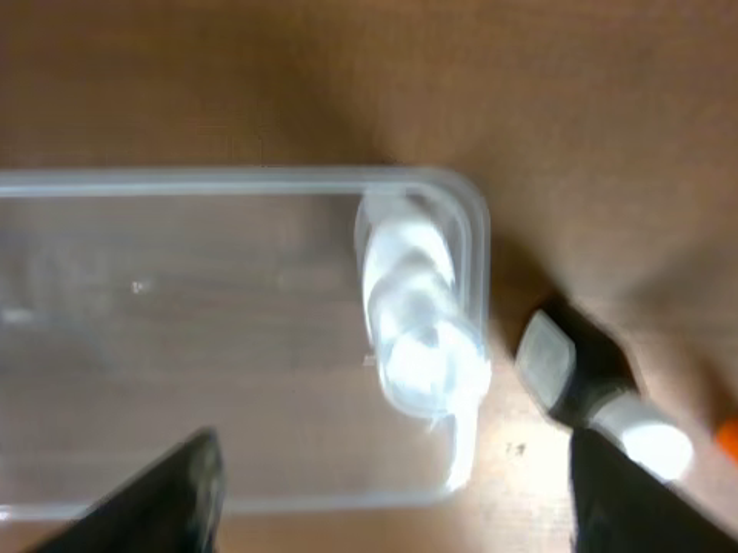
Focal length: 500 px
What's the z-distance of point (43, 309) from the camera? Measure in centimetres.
27.9 cm
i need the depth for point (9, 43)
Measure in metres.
0.240 m
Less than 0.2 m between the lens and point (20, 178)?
no
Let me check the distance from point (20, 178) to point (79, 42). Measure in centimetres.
7.7 cm
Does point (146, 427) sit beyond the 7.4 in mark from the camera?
yes
